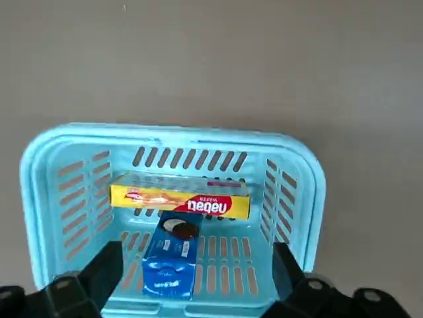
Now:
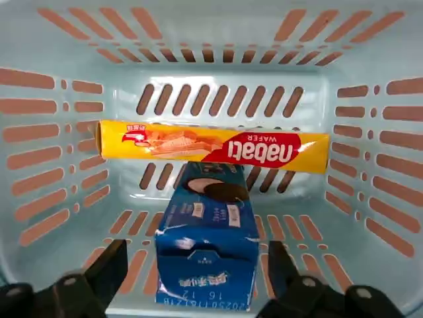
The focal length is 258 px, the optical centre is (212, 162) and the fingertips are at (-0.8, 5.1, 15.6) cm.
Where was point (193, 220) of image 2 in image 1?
[162, 253]
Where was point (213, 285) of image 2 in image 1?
[171, 286]
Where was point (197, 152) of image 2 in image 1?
[169, 205]
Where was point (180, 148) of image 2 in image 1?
[159, 203]
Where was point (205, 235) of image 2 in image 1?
[167, 261]
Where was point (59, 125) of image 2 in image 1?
[85, 186]
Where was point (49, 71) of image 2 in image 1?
[80, 158]
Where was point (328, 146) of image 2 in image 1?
[249, 202]
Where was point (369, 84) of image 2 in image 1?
[277, 165]
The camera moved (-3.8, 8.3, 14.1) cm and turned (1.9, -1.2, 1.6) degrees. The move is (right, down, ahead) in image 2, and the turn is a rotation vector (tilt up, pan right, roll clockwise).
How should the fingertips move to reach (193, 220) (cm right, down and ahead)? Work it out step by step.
In image 1: (162, 253)
Lens distortion: small
Without the rotation = (162, 253) rotated by (-1.9, 1.2, -1.6) degrees = (170, 264)
Shift in y = 264 − 220 = 44 px
Pixels from centre = 264 − 162 = 102 px
Depth = (focal length × move down − pixels from centre × move ahead) ÷ shift = (258 × 8.3 − 102 × 14.1) ÷ 44 = (2141.4 − 1438.2) ÷ 44 = 703.2 ÷ 44 = 16.0 cm
Right of the camera = (x − centre x) × depth ÷ focal length = (193 − 212) × 16.0 ÷ 258 = -1.2 cm
Down from the camera = (y − centre y) × depth ÷ focal length = (220 − 162) × 16.0 ÷ 258 = 3.6 cm
Offset = (right, down, depth) − fingertips = (-1.2, 3.6, 16.0) − (-0.8, 5.1, 15.6) = (-0.4, -1.5, 0.4) cm
Between the fingers? maybe
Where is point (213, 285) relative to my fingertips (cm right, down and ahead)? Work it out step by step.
In image 1: (171, 286)
Lens distortion: small
Without the rotation = (171, 286) rotated by (-1.9, 1.2, -1.6) degrees = (180, 297)
Shift in x = 180 − 213 = -33 px
Pixels from centre = 180 − 212 = -32 px
Depth = (focal length × move right − pixels from centre × move ahead) ÷ shift = (258 × (-3.8) − (-32) × 14.1) ÷ (-33) = (-980.4 − (-451.2)) ÷ (-33) = -529.2 ÷ (-33) = 16.0 cm
Right of the camera = (x − centre x) × depth ÷ focal length = (213 − 212) × 16.0 ÷ 258 = 0.1 cm
Down from the camera = (y − centre y) × depth ÷ focal length = (285 − 162) × 16.0 ÷ 258 = 7.6 cm
Offset = (right, down, depth) − fingertips = (0.1, 7.6, 16.0) − (-0.8, 5.1, 15.6) = (0.9, 2.5, 0.4) cm
Between the fingers? no
